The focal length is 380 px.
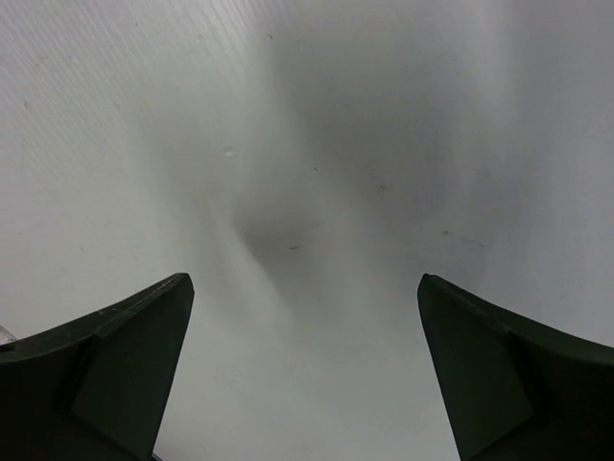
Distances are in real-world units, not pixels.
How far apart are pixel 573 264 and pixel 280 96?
0.14 m

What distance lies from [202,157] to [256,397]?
0.587 ft

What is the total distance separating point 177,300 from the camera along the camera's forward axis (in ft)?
0.44

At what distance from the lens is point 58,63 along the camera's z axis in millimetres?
142

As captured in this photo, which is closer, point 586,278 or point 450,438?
point 586,278

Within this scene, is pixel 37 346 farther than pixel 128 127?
No

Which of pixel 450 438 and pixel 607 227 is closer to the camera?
pixel 607 227

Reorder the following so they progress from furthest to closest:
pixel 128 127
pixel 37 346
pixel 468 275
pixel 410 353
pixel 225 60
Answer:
pixel 410 353 → pixel 468 275 → pixel 128 127 → pixel 225 60 → pixel 37 346

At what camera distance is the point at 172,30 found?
12.9cm

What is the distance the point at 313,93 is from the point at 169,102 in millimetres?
56

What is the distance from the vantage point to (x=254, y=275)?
0.19 m

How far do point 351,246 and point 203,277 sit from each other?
3.14 inches

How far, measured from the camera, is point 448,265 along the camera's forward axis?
172 mm

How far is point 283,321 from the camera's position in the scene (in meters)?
0.21

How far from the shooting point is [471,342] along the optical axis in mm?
100

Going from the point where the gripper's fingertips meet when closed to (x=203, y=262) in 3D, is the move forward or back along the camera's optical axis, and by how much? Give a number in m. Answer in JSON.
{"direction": "forward", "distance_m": 0.043}

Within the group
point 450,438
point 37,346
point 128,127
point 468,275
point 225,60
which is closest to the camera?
point 37,346

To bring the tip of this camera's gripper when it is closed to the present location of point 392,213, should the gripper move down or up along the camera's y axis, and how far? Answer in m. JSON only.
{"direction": "up", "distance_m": 0.027}

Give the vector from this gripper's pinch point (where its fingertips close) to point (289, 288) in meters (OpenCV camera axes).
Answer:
(-0.007, 0.010, 0.046)

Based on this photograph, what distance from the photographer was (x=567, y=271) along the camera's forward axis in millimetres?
166

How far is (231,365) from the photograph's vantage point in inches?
9.53

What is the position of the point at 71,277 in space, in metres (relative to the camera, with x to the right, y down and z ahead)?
(-0.132, 0.027, 0.212)

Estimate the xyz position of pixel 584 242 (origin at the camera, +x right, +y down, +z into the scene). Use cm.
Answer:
(11.8, 0.6, 15.6)

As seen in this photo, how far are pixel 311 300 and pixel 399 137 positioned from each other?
3.79 inches

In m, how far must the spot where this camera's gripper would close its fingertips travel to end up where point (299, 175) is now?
0.04

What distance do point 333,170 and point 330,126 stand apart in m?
0.02

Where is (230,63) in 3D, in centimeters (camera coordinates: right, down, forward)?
(-2.6, -5.9, 13.4)
